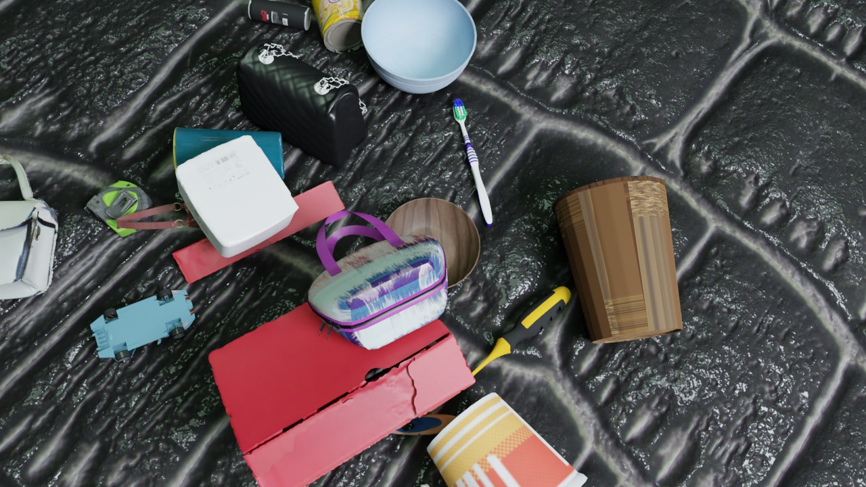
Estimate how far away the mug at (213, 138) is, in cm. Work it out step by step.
Edge pixels: (173, 143), (284, 155)
True size across the line of sight ~ 13.6 cm
Size in the image = sqrt((284 - 173)**2 + (155 - 143)**2) = 112 px
Focal length ~ 620 px
Distance = focal length * true size / size in the image = 620 * 13.6 / 112 = 75.3 cm
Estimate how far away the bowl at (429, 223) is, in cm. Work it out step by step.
Edge pixels: (402, 204), (470, 273)
True size across the line of sight ~ 11.8 cm
Size in the image = sqrt((470 - 402)**2 + (273 - 204)**2) = 97 px
Distance = focal length * true size / size in the image = 620 * 11.8 / 97 = 75.4 cm
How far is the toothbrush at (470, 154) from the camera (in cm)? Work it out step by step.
Edge pixels: (456, 98), (488, 226)
True size across the line of sight ~ 17.2 cm
Size in the image = sqrt((488 - 456)**2 + (226 - 98)**2) = 132 px
Distance = focal length * true size / size in the image = 620 * 17.2 / 132 = 80.8 cm
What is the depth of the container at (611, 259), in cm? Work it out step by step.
Edge pixels: (605, 180), (633, 340)
True size across the line of sight ~ 18.8 cm
Size in the image = sqrt((633 - 605)**2 + (340 - 180)**2) = 162 px
Distance = focal length * true size / size in the image = 620 * 18.8 / 162 = 72.0 cm
